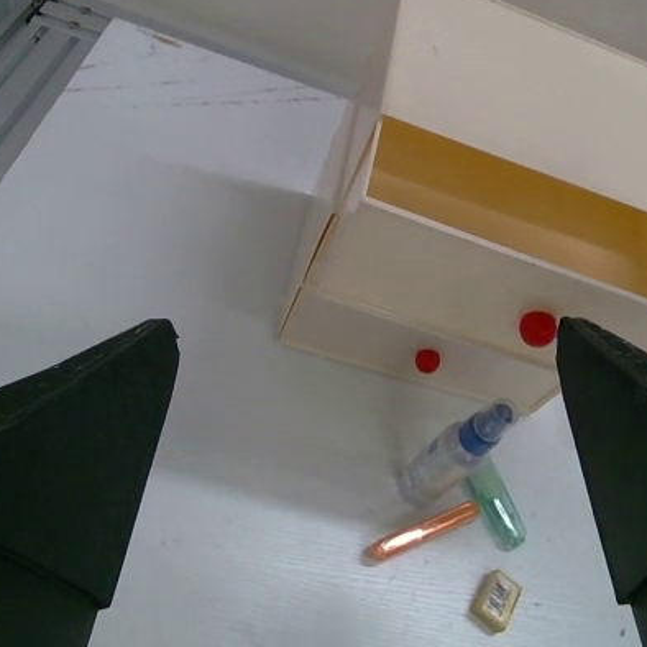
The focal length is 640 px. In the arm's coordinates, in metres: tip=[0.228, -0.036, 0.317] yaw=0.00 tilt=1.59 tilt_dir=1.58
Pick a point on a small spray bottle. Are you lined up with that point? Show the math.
Small spray bottle: pixel (449, 460)
Spot straight below the gripper: (193, 614)
Gap right in the picture: about 0.134 m
Gap up in the picture: about 0.083 m
Picture right, in the arm's axes = (cos(yaw), sin(yaw)) = (cos(0.00), sin(0.00)) = (1.000, 0.000)
Picture up, in the arm's axes = (-sin(yaw), cos(yaw)) = (0.000, 1.000)
Move = gap right * picture right + gap up * picture up = 0.134 * (1.000, 0.000) + 0.083 * (0.000, 1.000) = (0.134, 0.083) m
Goal = tip + move = (0.228, -0.036) + (0.134, 0.083) = (0.362, 0.047) m
Distance to move = sqrt(0.134^2 + 0.083^2) = 0.158 m
Lined up (within 0.02 m)? 0.158 >= 0.02, so no
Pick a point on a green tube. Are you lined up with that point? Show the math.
Green tube: pixel (495, 504)
Spot straight below the gripper: (193, 614)
Gap right in the picture: about 0.202 m
Gap up in the picture: about 0.085 m
Picture right, in the arm's axes = (cos(yaw), sin(yaw)) = (cos(0.00), sin(0.00)) = (1.000, 0.000)
Picture up, in the arm's axes = (-sin(yaw), cos(yaw)) = (0.000, 1.000)
Move = gap right * picture right + gap up * picture up = 0.202 * (1.000, 0.000) + 0.085 * (0.000, 1.000) = (0.202, 0.085) m
Goal = tip + move = (0.228, -0.036) + (0.202, 0.085) = (0.430, 0.049) m
Distance to move = sqrt(0.202^2 + 0.085^2) = 0.219 m
Lined up (within 0.02 m)? 0.219 >= 0.02, so no
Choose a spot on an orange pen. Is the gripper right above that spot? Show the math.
Orange pen: pixel (422, 532)
Spot straight below the gripper: (193, 614)
Gap right in the picture: about 0.141 m
Gap up in the picture: about 0.057 m
Picture right, in the arm's axes = (cos(yaw), sin(yaw)) = (cos(0.00), sin(0.00)) = (1.000, 0.000)
Picture up, in the arm's axes = (-sin(yaw), cos(yaw)) = (0.000, 1.000)
Move = gap right * picture right + gap up * picture up = 0.141 * (1.000, 0.000) + 0.057 * (0.000, 1.000) = (0.141, 0.057) m
Goal = tip + move = (0.228, -0.036) + (0.141, 0.057) = (0.369, 0.021) m
Distance to move = sqrt(0.141^2 + 0.057^2) = 0.152 m
Lined up (within 0.02 m)? 0.152 >= 0.02, so no
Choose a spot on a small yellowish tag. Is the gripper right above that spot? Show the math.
Small yellowish tag: pixel (495, 601)
Spot straight below the gripper: (193, 614)
Gap right in the picture: about 0.195 m
Gap up in the picture: about 0.019 m
Picture right, in the arm's axes = (cos(yaw), sin(yaw)) = (cos(0.00), sin(0.00)) = (1.000, 0.000)
Picture up, in the arm's axes = (-sin(yaw), cos(yaw)) = (0.000, 1.000)
Move = gap right * picture right + gap up * picture up = 0.195 * (1.000, 0.000) + 0.019 * (0.000, 1.000) = (0.195, 0.019) m
Goal = tip + move = (0.228, -0.036) + (0.195, 0.019) = (0.423, -0.017) m
Distance to move = sqrt(0.195^2 + 0.019^2) = 0.196 m
Lined up (within 0.02 m)? 0.196 >= 0.02, so no
